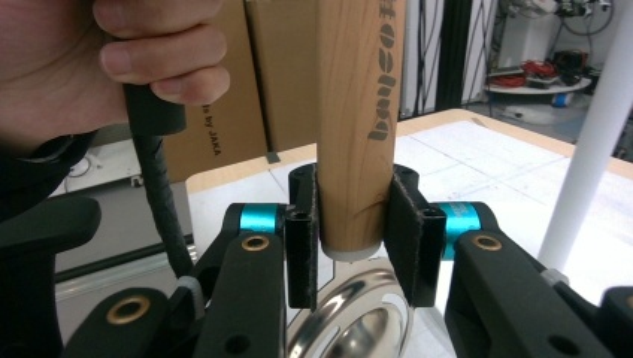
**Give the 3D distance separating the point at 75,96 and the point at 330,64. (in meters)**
0.144

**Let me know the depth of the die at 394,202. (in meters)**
not in this picture

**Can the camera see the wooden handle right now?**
yep

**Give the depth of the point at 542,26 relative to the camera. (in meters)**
2.659

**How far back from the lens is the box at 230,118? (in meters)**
1.821

